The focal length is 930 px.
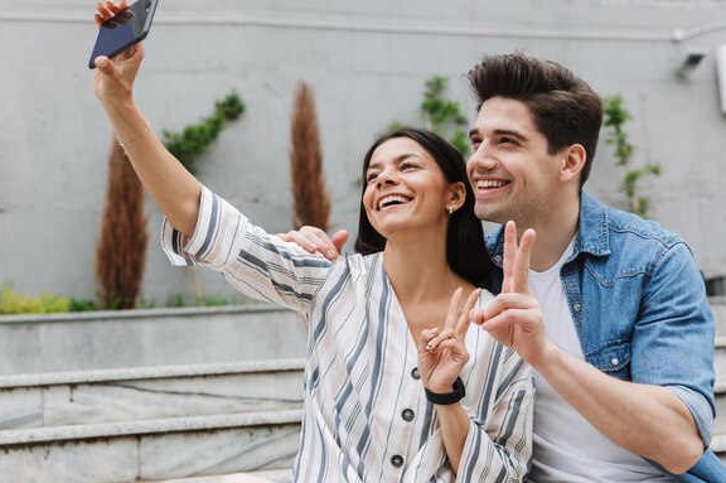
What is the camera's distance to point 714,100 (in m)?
6.76

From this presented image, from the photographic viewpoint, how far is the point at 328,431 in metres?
1.93

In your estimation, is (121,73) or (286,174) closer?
(121,73)

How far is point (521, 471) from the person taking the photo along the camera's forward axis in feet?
6.33

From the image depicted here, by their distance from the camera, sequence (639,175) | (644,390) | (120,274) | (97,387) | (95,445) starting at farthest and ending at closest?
(639,175), (120,274), (97,387), (95,445), (644,390)

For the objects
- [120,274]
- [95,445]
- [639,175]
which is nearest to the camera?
[95,445]

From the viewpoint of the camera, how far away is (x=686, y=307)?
189cm

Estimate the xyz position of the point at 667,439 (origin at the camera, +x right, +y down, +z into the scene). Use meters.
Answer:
(0.56, 0.37, 1.72)

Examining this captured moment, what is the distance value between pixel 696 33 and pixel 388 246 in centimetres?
545

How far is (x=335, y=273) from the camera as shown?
6.74 feet

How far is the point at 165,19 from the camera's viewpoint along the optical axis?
608 centimetres

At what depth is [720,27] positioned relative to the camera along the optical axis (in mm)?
6867

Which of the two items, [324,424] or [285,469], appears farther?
[285,469]

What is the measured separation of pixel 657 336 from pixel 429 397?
1.58ft

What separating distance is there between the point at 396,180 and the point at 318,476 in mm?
661

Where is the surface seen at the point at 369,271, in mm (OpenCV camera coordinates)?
(16, 69, 2113)

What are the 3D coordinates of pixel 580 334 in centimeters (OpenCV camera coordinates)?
(47, 20, 200)

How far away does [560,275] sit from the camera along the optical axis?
6.80 ft

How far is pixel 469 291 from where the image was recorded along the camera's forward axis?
2.13 meters

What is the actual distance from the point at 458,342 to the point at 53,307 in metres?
3.98

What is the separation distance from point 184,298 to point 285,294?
3948 mm

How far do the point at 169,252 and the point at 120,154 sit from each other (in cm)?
377

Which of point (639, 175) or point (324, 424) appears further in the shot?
point (639, 175)
